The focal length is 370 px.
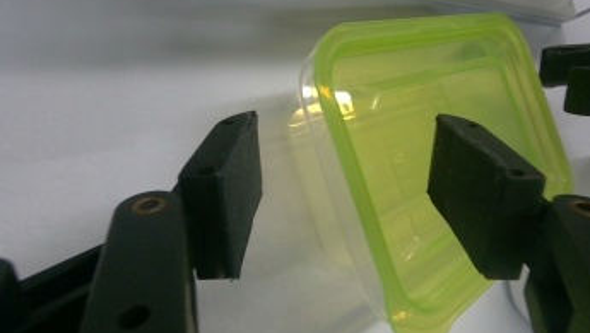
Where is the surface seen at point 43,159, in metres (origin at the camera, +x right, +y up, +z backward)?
(-0.078, 0.002, -0.120)

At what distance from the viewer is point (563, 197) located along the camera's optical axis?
7.3 cm

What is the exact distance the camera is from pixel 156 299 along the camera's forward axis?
55 millimetres

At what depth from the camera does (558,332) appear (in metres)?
0.065

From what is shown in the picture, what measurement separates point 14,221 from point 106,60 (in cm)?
5.9

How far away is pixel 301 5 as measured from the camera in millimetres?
182

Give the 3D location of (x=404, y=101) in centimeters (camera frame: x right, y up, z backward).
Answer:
(6.0, 3.5, -19.7)

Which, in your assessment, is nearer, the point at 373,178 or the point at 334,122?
the point at 334,122

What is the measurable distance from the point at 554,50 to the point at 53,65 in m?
0.246

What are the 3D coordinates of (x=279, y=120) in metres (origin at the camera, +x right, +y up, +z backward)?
(-0.006, 0.021, -0.165)

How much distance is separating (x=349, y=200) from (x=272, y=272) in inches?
2.07

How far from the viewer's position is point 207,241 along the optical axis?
0.268ft

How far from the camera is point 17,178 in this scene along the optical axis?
116 millimetres

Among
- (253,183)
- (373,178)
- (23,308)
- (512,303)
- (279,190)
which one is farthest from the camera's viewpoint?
(512,303)

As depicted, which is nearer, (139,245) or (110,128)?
(139,245)

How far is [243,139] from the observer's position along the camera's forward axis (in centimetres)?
9.6

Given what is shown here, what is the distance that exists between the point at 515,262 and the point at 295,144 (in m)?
0.104

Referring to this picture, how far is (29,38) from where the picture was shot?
4.85 inches

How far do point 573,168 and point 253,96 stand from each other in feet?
0.689

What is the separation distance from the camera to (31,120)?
0.120 meters

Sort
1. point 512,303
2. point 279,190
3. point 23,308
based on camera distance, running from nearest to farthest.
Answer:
point 23,308 → point 279,190 → point 512,303

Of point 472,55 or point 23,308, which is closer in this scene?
point 23,308

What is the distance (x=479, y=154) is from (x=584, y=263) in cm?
3.4
